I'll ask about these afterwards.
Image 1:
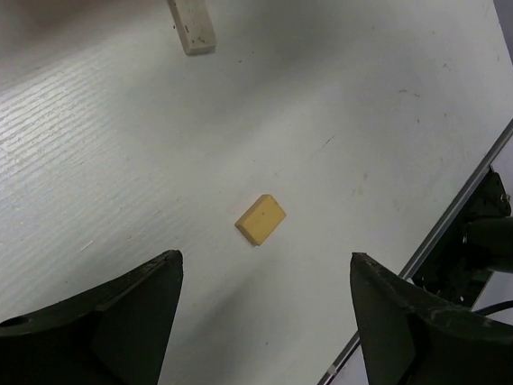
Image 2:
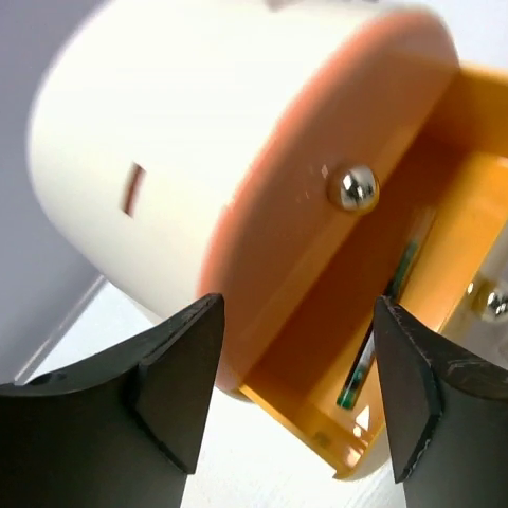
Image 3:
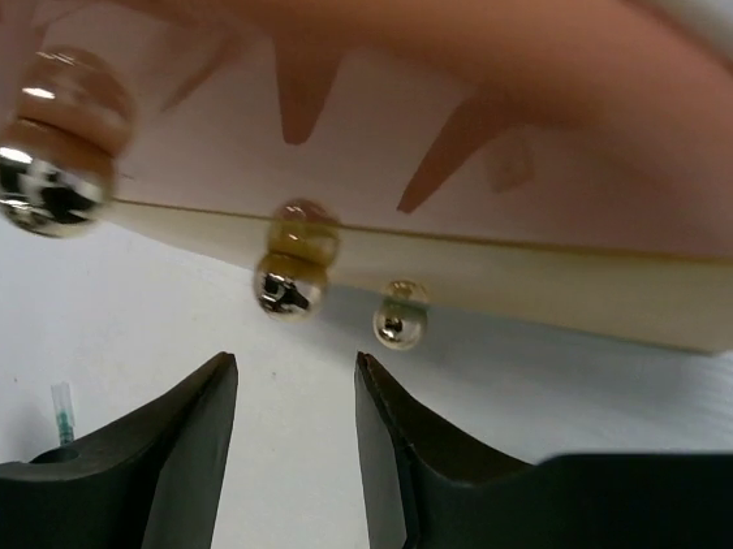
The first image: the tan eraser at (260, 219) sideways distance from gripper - left: 0.7 centimeters
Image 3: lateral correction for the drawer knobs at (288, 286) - left: 0.2 centimeters
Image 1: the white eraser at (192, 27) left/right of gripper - left
